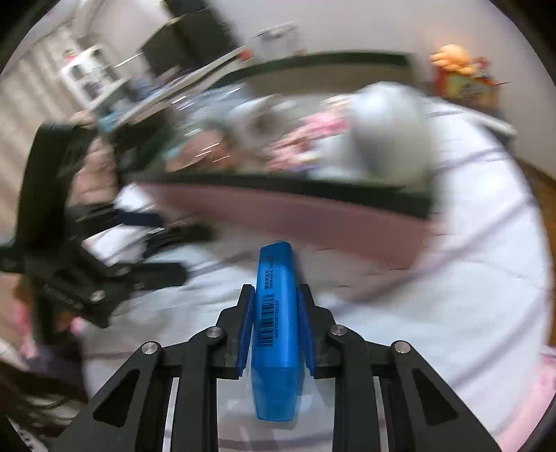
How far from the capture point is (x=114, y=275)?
0.090 metres

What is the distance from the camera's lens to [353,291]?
100mm

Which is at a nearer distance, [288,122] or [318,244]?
[318,244]

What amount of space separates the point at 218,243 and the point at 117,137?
7.066 feet

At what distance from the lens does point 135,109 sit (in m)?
1.160

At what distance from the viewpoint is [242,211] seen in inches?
4.59

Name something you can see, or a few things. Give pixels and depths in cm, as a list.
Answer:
- blue barcoded case [275, 334]: 9.0 cm

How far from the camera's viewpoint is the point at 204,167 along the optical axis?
119 millimetres

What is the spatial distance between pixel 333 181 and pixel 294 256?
0.061 meters

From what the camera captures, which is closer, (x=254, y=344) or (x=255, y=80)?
(x=254, y=344)

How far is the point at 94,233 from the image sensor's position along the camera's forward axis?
13.1 cm

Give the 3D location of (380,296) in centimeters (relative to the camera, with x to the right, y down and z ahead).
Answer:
(5.2, 2.8, 9.3)

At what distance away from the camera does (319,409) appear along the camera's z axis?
0.246 feet

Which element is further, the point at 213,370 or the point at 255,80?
the point at 255,80

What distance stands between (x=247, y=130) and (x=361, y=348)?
161 mm

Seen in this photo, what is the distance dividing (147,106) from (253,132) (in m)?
1.383

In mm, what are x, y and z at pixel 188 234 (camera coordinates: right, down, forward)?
(-67, -3, 160)

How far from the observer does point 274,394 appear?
0.254 ft
